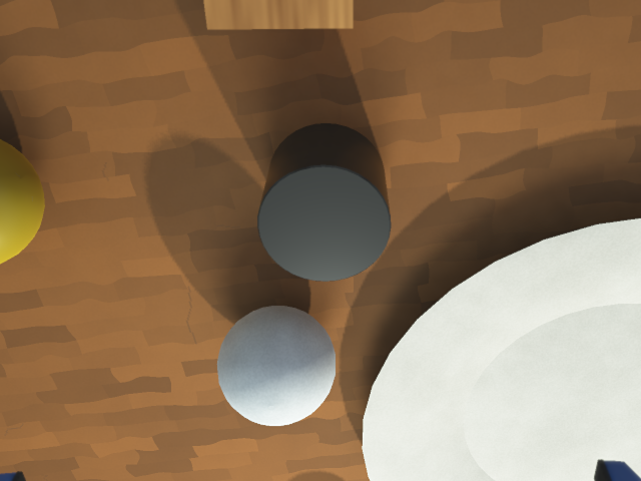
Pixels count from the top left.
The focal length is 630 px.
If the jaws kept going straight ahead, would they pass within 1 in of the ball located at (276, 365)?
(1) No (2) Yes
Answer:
1
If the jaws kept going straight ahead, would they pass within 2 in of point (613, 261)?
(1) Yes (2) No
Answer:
2
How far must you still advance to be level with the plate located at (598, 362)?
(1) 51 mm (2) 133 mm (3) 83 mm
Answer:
2
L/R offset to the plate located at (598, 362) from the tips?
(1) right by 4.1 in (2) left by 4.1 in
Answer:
1
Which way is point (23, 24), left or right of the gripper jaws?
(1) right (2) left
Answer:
2
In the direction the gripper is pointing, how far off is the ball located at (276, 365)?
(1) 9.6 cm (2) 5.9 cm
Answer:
1
